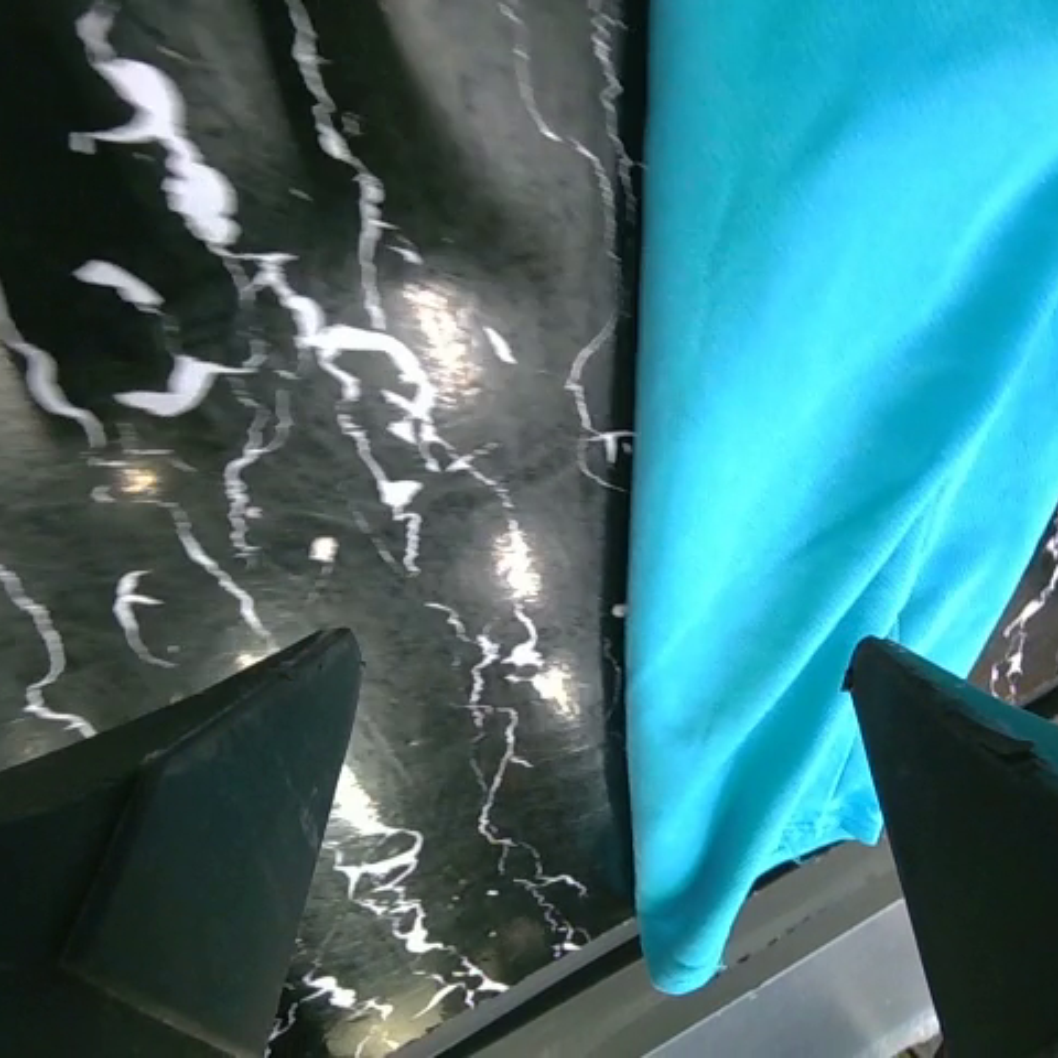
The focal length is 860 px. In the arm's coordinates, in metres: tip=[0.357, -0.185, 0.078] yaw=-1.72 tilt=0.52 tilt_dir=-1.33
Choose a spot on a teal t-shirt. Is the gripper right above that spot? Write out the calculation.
Teal t-shirt: at (920, 210)
Spot straight below the gripper: (474, 461)
Error right in the picture ≈ 0.095 m
Error up in the picture ≈ 0.050 m
Picture right, in the arm's axes = (cos(yaw), sin(yaw)) = (cos(-1.72), sin(-1.72)) = (-0.149, -0.989)
Picture up, in the arm's axes = (-sin(yaw), cos(yaw)) = (0.989, -0.149)
Move = error right × picture right + error up × picture up = 0.095 × (-0.149, -0.989) + 0.050 × (0.989, -0.149) = (0.035, -0.101) m
Goal = tip + move = (0.357, -0.185) + (0.035, -0.101) = (0.392, -0.286) m
Length of the move = √(0.035² + (-0.101)²) = 0.107 m
Lined up (within 0.02 m)? 0.107 ≥ 0.02, so no
